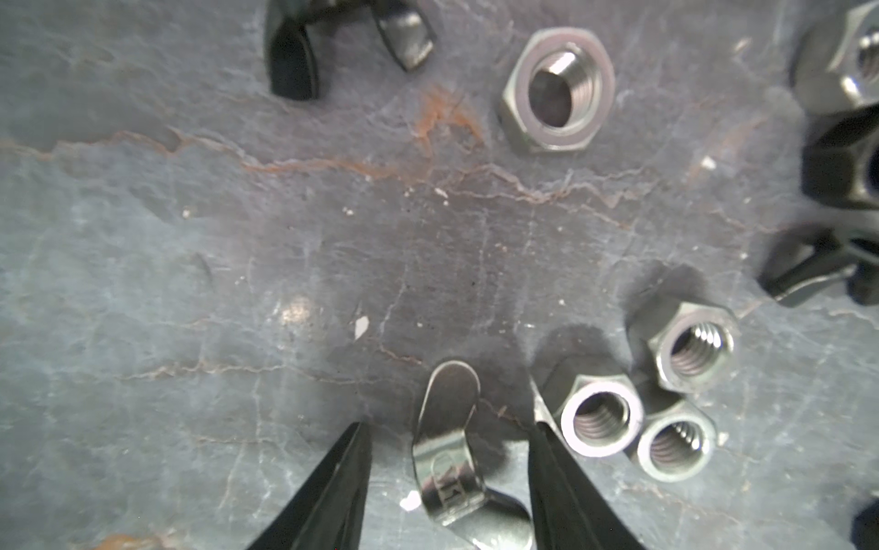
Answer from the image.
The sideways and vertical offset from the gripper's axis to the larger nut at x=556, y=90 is 29 mm right and 90 mm up.
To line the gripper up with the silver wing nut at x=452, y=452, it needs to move 2 mm right.
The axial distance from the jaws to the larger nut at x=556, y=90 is 27 mm.
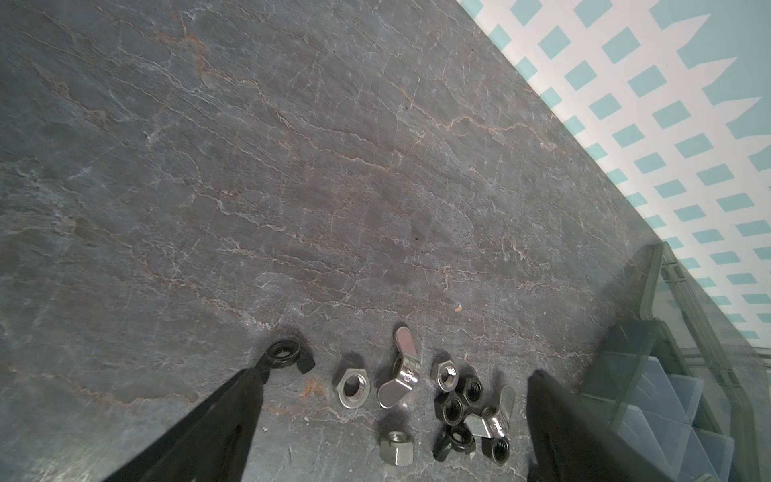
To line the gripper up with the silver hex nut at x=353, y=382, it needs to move 27 mm left.
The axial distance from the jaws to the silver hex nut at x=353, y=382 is 69 mm.
